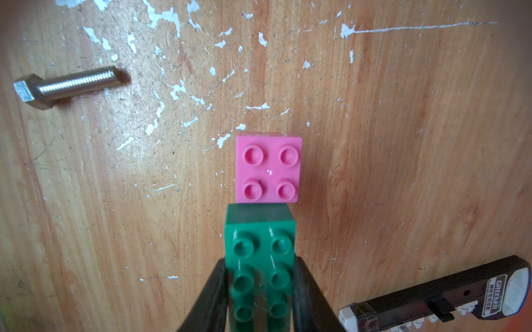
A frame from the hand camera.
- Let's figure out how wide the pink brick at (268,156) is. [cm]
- 3.1 centimetres
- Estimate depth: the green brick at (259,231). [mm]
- 80 millimetres
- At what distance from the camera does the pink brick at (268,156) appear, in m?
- 0.088 metres
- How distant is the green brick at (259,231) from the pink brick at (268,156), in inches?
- 1.2 inches
